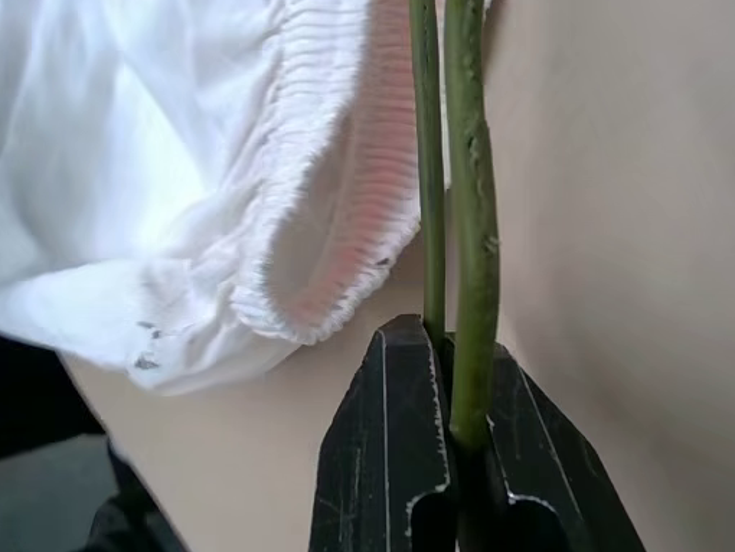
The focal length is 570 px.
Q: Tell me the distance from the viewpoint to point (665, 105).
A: 11.2 cm
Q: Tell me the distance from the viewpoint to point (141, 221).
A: 22.5 cm
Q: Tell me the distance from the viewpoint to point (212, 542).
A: 21.6 cm
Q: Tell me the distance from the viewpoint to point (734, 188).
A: 10.5 cm
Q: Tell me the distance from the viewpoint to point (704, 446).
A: 10.8 cm
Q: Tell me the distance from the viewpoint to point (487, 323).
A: 6.2 cm
